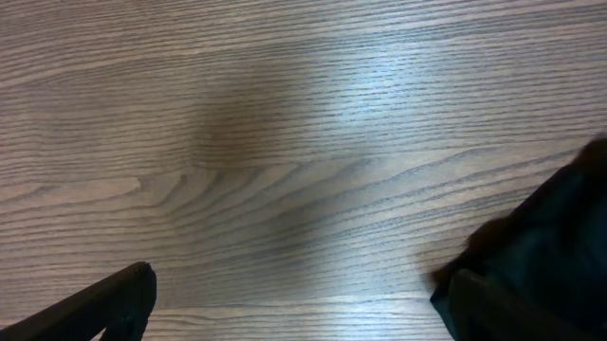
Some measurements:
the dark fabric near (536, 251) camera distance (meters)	0.242
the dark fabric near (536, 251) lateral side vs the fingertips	right
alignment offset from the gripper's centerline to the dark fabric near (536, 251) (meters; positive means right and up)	[0.184, -0.092]
